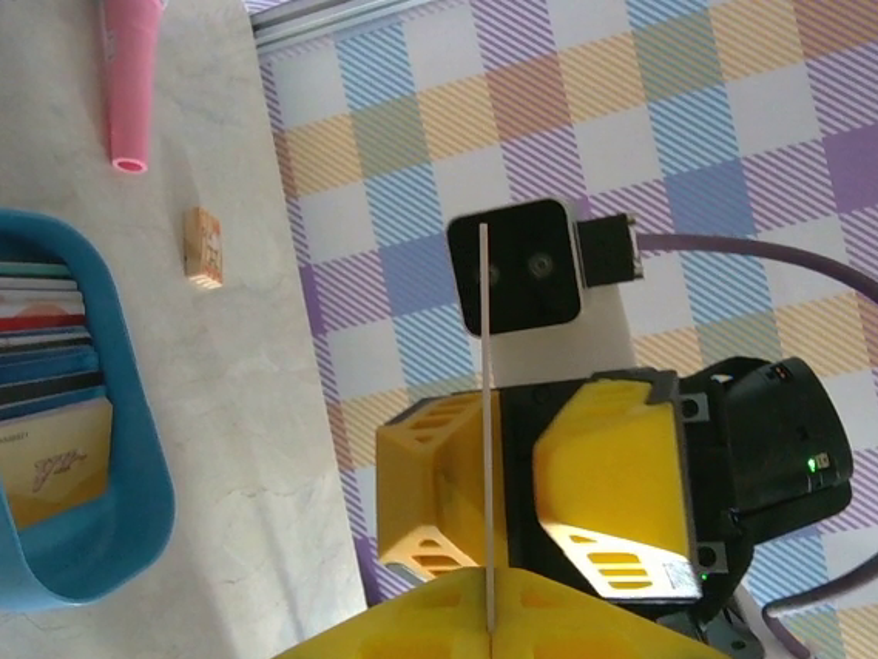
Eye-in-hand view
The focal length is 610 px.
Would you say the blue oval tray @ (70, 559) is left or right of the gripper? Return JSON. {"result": "left"}
